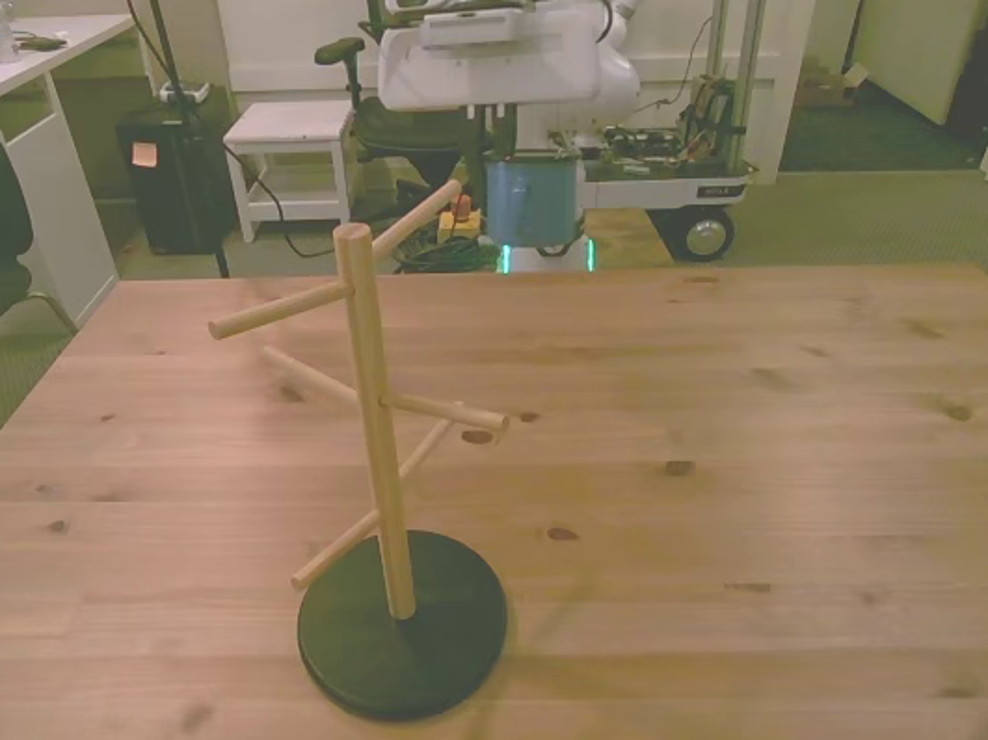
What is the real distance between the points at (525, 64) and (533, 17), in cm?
3.8
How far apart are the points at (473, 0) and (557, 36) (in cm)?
7.7
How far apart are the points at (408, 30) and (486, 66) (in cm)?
7.8
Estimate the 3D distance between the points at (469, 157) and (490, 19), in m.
0.116
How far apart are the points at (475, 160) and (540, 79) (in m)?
0.089
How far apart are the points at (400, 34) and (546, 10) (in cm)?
12.9
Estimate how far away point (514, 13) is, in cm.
62.2
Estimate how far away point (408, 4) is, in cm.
63.1
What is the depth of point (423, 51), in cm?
65.1
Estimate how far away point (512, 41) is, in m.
0.629
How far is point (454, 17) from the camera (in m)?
0.635
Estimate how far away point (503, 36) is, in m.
0.630
